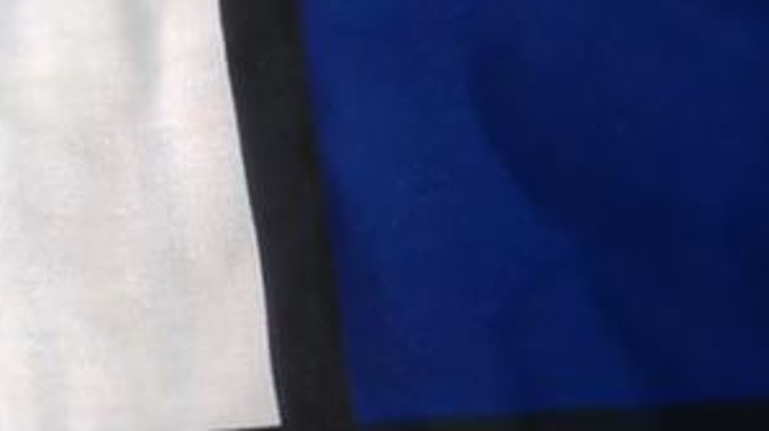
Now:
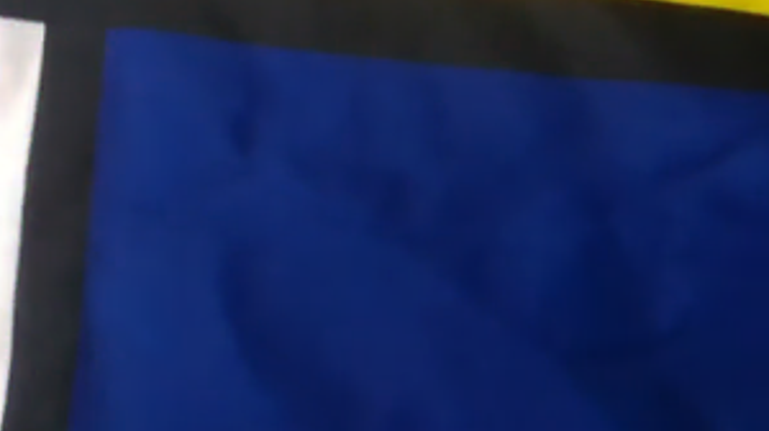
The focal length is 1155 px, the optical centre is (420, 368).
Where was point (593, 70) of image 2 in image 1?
out of view
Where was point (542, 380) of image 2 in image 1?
out of view
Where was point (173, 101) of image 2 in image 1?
out of view
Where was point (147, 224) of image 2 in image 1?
[375, 51]
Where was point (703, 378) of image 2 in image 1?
out of view
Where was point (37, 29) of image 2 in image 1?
out of view
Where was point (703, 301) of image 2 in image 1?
out of view
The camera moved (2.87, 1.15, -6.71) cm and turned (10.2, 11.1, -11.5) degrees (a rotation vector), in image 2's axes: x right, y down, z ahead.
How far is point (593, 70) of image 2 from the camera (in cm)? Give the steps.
Same point in image 1: out of view, so can't triangulate
Depth by eye: about 36.2 cm
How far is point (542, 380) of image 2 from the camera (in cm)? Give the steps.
Same point in image 1: out of view, so can't triangulate
Depth by eye: about 35.9 cm
